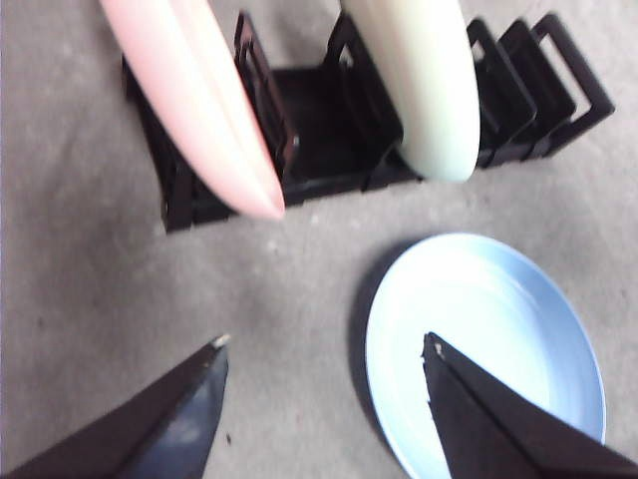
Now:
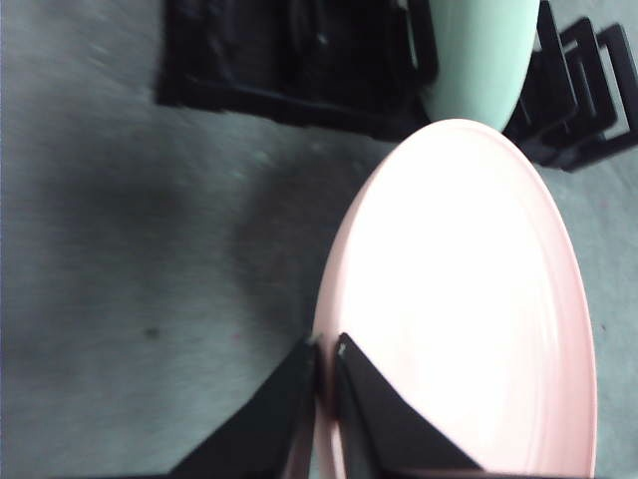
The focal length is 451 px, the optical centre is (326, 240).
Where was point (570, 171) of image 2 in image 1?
[549, 156]
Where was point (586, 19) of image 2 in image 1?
[519, 20]
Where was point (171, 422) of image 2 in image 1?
out of view
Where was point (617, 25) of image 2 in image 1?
[552, 15]
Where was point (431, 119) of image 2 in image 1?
[407, 163]
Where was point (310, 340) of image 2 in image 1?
on the gripper
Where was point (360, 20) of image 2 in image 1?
[318, 90]
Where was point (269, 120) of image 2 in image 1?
hidden
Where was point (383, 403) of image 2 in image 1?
on the gripper
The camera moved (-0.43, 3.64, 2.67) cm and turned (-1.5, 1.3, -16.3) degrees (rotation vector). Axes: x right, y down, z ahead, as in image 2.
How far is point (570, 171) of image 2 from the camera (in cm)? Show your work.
Match in image 1: (549, 156)
Lens distortion: small
Corrected for the turn = (549, 156) rotated by (1.5, -1.3, 16.3) degrees = (553, 209)
Shift in y = 209 - 171 = 38 px
Pixels from centre = 209 - 240 = -31 px
Depth = (focal length * move down - pixels from centre * move ahead) / shift = (451 * 3.64 - (-31) * 2.67) / 38 = (1641.64 - (-82.77)) / 38 = 1724.41 / 38 = 45.4 cm
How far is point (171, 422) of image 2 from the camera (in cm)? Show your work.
Match in image 1: out of view, so can't triangulate
Depth ≈ 23.1 cm
